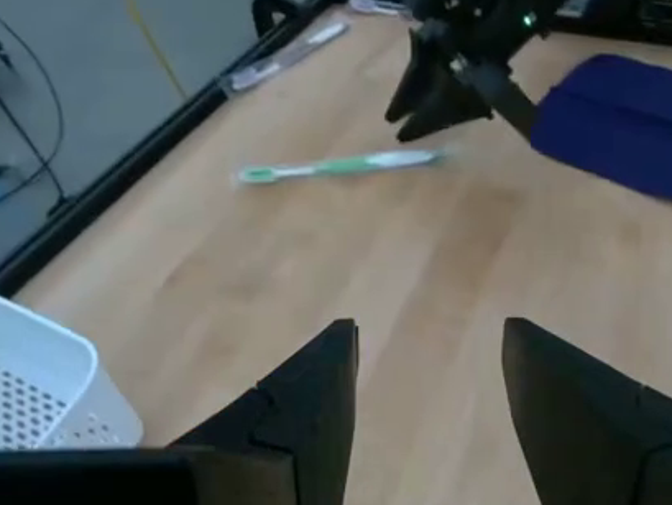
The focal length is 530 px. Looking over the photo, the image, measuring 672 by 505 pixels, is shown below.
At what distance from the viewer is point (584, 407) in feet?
0.227

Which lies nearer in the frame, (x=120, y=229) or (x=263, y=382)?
(x=263, y=382)

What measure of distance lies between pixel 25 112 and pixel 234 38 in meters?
0.963

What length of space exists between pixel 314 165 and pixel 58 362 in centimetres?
26.8

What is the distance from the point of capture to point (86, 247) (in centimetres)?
48.0

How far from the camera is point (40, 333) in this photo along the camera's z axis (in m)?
0.330

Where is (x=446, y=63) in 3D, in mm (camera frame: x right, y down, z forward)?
(86, -147, 405)

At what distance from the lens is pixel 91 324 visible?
0.422m

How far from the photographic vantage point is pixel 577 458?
0.072m

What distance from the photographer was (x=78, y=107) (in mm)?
2333

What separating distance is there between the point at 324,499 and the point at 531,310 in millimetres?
322

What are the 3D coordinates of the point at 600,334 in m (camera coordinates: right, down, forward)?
(0.178, 0.055, 0.344)

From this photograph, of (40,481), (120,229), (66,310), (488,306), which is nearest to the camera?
(40,481)

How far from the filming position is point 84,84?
2457 millimetres

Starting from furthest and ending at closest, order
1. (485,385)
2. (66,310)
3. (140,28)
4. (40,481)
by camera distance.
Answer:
(140,28) → (66,310) → (485,385) → (40,481)

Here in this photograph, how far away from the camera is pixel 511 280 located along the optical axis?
0.384m

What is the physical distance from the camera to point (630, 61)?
53.5 centimetres

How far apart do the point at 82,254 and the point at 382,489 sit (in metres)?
0.326

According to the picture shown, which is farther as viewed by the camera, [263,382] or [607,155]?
[607,155]

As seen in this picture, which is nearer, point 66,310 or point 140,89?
point 66,310

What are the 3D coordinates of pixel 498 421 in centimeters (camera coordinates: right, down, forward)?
(10.0, 10.3, 31.9)

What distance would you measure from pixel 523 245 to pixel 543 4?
0.180 meters

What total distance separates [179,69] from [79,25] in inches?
35.39
